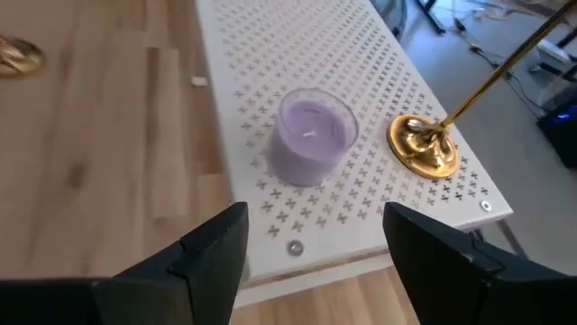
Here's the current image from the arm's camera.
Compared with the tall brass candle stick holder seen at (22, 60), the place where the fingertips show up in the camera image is lower.
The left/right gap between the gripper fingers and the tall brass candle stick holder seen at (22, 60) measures 34.4 centimeters left.
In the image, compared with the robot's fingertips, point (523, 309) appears lower.
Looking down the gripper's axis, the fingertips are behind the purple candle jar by 8.4 centimeters.
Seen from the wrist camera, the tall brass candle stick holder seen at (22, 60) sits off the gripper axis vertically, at 4.9 centimeters up.
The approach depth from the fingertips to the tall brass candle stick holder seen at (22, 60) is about 28.0 centimeters.
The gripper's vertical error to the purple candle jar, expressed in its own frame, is 0.9 centimeters up.
